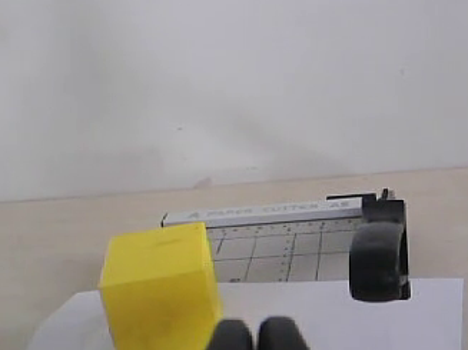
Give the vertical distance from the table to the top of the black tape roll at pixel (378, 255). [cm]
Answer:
roughly 17 centimetres
